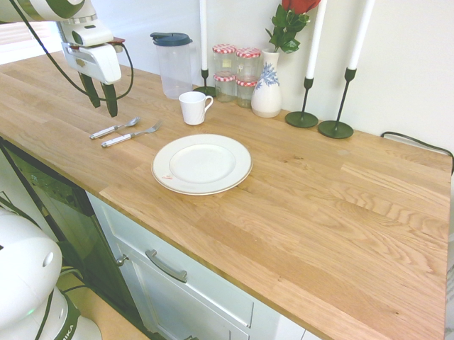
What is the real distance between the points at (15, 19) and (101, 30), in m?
0.142
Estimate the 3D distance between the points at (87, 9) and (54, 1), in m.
0.115
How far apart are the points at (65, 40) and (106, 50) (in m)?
0.093
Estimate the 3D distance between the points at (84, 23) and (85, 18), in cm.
1.0
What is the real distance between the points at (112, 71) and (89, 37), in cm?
7.4
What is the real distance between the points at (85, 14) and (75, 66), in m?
0.149
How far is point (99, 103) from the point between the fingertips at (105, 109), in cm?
4.1
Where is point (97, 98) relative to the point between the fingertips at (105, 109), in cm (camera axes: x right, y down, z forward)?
-2.7, -3.3, 1.4
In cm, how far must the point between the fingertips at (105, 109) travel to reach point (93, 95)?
5.0
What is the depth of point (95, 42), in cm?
56.1
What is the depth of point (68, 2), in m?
0.478
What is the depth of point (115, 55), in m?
0.591
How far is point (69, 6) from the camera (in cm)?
48.2
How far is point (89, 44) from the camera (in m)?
0.556
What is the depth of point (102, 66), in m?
0.577
